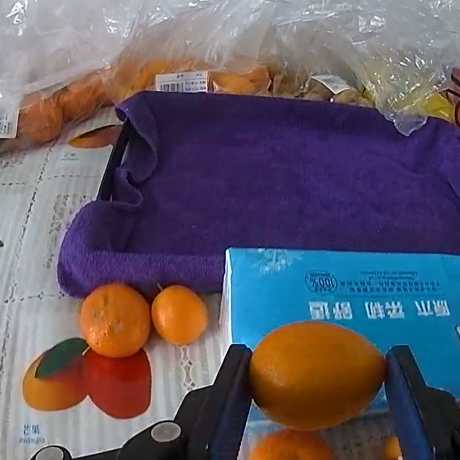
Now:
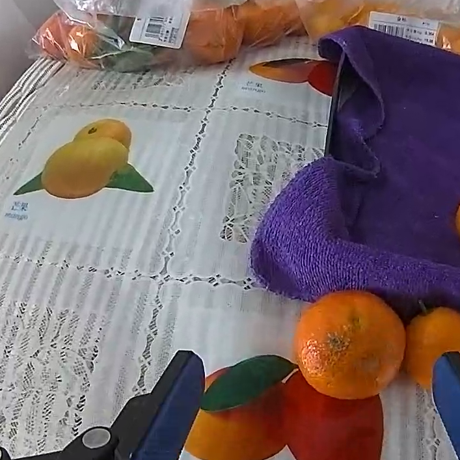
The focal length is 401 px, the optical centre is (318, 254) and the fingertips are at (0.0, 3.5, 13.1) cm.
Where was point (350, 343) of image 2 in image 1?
[105, 317]
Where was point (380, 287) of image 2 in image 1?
[126, 278]
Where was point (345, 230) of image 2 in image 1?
[109, 246]
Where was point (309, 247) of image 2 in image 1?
[83, 261]
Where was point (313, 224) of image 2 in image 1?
[81, 246]
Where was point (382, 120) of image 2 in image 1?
[156, 163]
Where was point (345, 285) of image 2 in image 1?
[105, 281]
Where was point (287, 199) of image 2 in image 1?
[70, 234]
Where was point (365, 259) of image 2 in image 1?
[111, 260]
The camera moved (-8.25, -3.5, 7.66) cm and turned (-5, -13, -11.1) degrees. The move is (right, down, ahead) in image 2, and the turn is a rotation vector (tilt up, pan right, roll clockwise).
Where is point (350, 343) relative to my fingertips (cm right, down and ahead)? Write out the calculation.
Same point in image 1: (105, 317)
Lens distortion: too large to triangulate
Depth ≈ 13.9 cm
Right of the camera = (x − centre x) × depth ÷ focal length = (350 − 318) × 13.9 ÷ 401 = 1.1 cm
Down from the camera = (y − centre y) × depth ÷ focal length = (343 − 254) × 13.9 ÷ 401 = 3.1 cm
Offset = (right, down, depth) − fingertips = (1.1, 3.1, 13.9) − (0.0, 3.5, 13.1) = (1.1, -0.4, 0.8) cm
Between the fingers? maybe
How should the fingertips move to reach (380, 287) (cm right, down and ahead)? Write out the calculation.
Same point in image 1: (126, 278)
Lens distortion: too large to triangulate
Depth ≈ 15.5 cm
Right of the camera = (x − centre x) × depth ÷ focal length = (380 − 318) × 15.5 ÷ 401 = 2.4 cm
Down from the camera = (y − centre y) × depth ÷ focal length = (287 − 254) × 15.5 ÷ 401 = 1.3 cm
Offset = (right, down, depth) − fingertips = (2.4, 1.3, 15.5) − (0.0, 3.5, 13.1) = (2.4, -2.2, 2.4) cm
Between the fingers? no
